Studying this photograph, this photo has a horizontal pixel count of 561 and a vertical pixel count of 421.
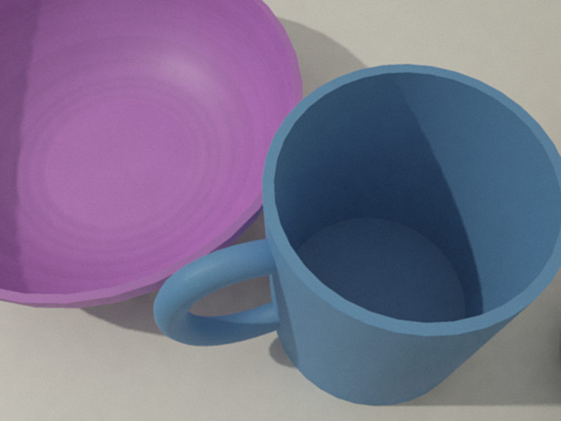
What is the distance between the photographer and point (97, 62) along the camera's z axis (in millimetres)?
281

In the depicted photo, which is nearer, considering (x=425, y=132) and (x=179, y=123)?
(x=425, y=132)

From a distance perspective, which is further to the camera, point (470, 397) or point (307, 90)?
point (307, 90)

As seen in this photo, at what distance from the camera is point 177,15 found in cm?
27.3

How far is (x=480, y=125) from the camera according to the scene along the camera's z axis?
0.571ft

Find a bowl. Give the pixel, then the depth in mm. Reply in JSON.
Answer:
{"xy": [132, 139], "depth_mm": 268}

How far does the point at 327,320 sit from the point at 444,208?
0.09 metres

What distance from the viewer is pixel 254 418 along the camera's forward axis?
0.22 meters

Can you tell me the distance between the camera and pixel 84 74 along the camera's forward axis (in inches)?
11.03

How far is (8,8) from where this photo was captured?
0.857 feet

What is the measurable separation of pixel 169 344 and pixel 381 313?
82 millimetres

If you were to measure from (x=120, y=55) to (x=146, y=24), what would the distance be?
0.062 ft

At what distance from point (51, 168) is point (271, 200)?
5.91 inches

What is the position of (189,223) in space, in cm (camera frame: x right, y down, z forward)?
(-3.7, 0.5, 24.6)

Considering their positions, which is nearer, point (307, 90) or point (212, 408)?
point (212, 408)

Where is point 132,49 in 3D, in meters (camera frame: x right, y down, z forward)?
(-0.070, -0.075, 0.281)

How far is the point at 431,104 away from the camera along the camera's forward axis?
0.18 metres

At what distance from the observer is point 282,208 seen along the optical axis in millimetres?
186
